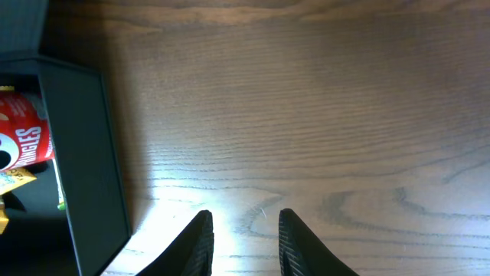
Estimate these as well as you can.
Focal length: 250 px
If you cut the picture in two and binned the half with the lid, which half, right or left, did you bin? left
Relative to the lid, which way, left or right in the camera view, is the gripper's sideways misalignment? right
